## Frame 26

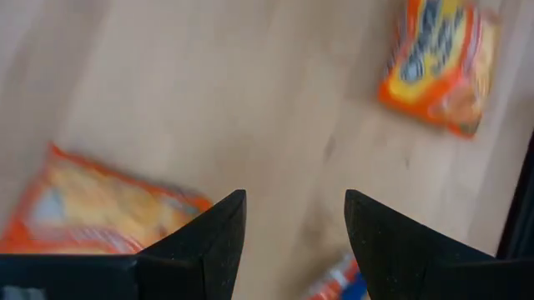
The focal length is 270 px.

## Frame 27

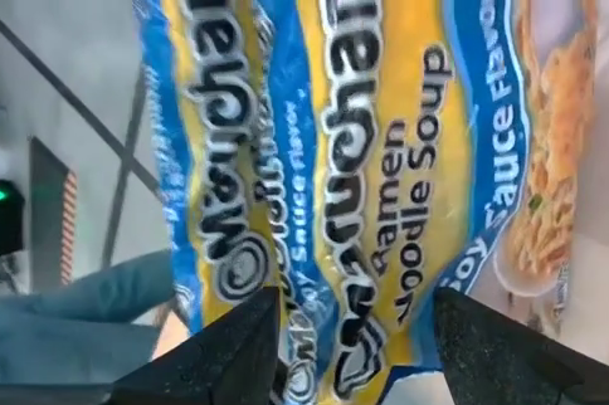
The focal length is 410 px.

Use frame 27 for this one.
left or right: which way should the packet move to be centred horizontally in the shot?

right

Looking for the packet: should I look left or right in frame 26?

right

